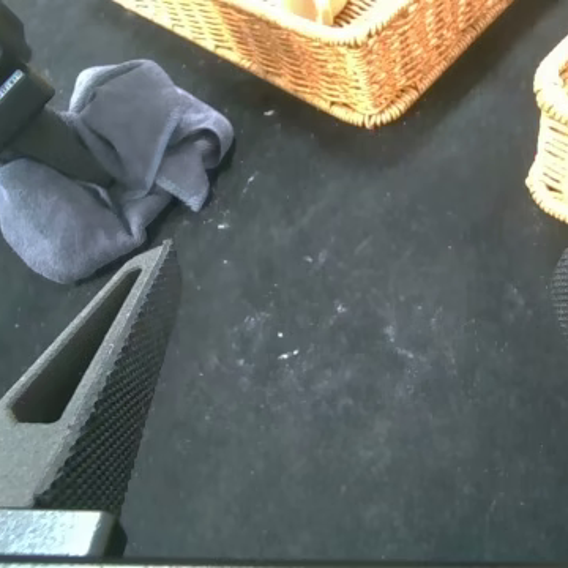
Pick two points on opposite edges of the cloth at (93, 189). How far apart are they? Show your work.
Actual span ≈ 14.4 cm
Opposite edges: (24, 261), (186, 93)
Span in pixels = √((186 - 24)² + (261 - 93)²) = 233 px
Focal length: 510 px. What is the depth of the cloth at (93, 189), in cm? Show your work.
Distance = focal length · actual span / span in pixels = 510 · 14.4 / 233 = 31.5 cm
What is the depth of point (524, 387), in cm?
22.3
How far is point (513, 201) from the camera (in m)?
0.269
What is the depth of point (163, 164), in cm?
32.3
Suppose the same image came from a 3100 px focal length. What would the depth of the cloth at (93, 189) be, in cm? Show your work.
Distance = focal length · actual span / span in pixels = 3100 · 14.4 / 233 = 191.6 cm
